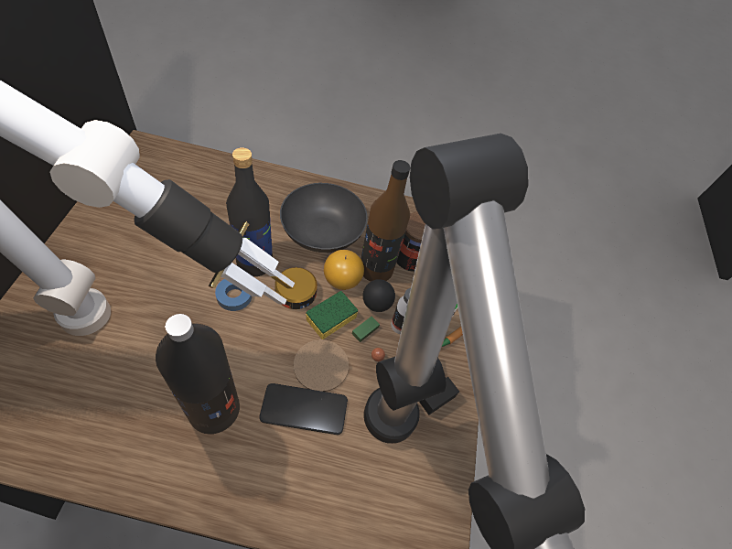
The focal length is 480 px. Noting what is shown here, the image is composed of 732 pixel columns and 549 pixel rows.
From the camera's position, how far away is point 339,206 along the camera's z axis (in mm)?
1109

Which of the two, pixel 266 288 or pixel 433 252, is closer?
pixel 433 252

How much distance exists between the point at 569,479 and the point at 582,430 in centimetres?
131.4

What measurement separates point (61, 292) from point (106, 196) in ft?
1.127

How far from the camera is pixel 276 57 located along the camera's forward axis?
2.581 meters

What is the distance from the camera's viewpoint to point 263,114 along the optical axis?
7.554 ft

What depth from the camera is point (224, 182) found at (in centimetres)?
113.5

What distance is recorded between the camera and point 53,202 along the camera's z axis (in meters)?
0.977

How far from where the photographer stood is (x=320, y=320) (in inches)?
36.33

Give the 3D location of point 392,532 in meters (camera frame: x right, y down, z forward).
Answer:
(0.043, 0.411, 0.761)

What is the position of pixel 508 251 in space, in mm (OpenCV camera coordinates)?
(127, -21, 427)

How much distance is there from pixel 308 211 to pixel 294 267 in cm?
17.7

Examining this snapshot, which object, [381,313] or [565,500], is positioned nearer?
[565,500]

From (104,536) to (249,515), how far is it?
2.615 ft

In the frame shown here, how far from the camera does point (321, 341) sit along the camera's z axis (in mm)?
928

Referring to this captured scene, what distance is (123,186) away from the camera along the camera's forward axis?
1.802ft

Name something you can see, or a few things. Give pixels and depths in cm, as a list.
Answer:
- ball [379, 296]: 93.6 cm
- sponge [331, 315]: 93.2 cm
- bottle [198, 374]: 62.0 cm

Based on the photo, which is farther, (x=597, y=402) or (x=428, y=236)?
(x=597, y=402)
